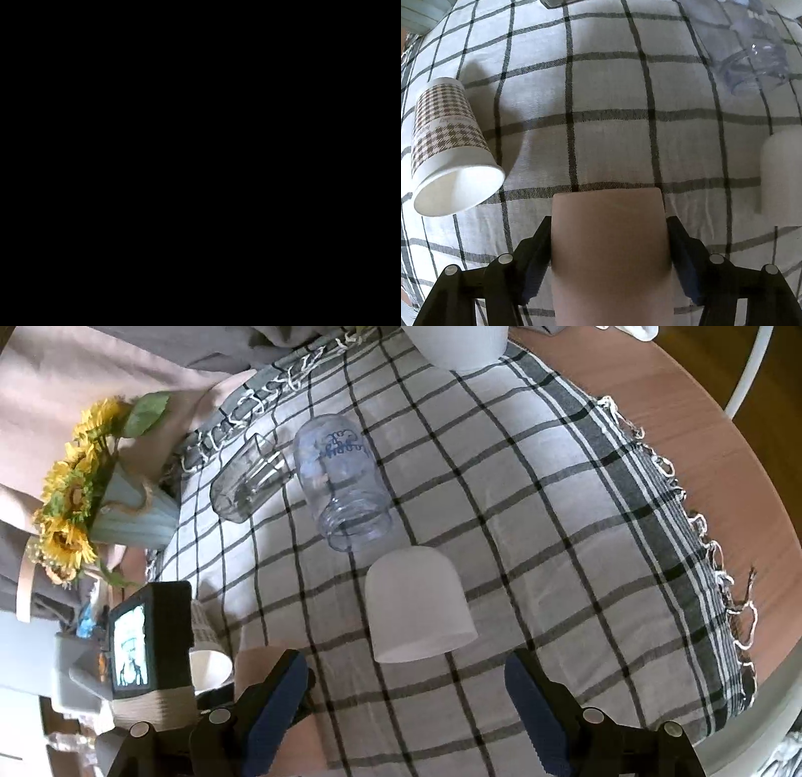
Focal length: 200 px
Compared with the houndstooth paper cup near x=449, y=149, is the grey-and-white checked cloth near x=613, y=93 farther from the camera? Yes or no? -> yes
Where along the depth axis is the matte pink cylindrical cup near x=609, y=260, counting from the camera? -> 8.2 cm
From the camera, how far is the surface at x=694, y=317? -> 12.2 cm
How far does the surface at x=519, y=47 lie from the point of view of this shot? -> 15.2 cm
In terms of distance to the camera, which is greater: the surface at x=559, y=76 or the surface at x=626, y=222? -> the surface at x=559, y=76
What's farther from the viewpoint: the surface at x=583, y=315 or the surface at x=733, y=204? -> the surface at x=733, y=204
